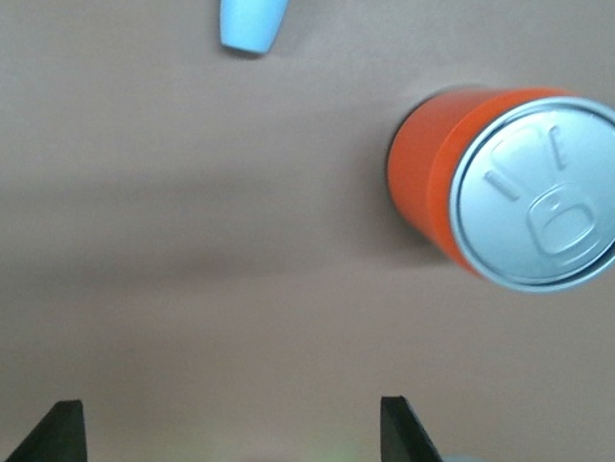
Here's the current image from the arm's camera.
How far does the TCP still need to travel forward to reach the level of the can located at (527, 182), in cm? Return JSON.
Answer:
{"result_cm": 25.9}
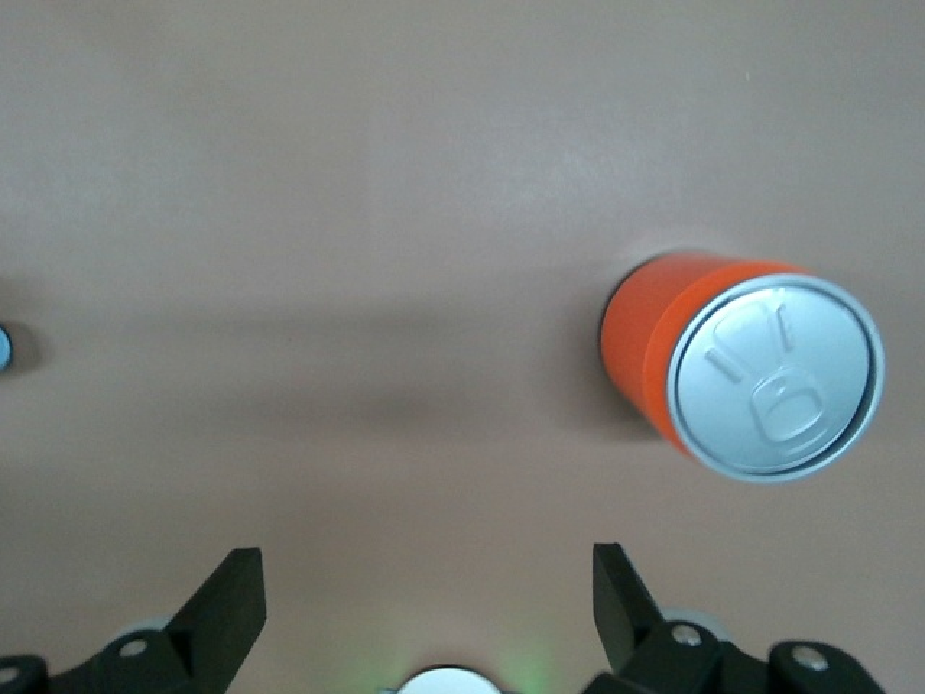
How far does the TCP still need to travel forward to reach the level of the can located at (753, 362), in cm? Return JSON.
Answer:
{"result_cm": 26.7}
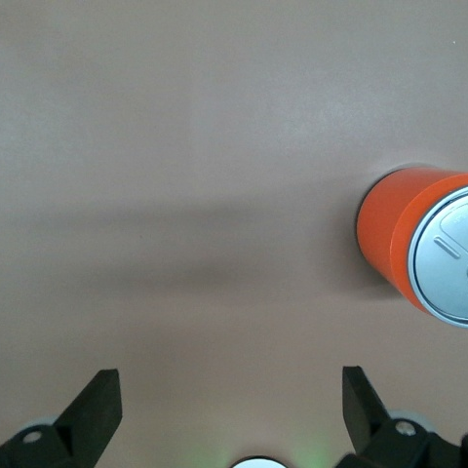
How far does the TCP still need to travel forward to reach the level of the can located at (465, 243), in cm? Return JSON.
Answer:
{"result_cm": 24.8}
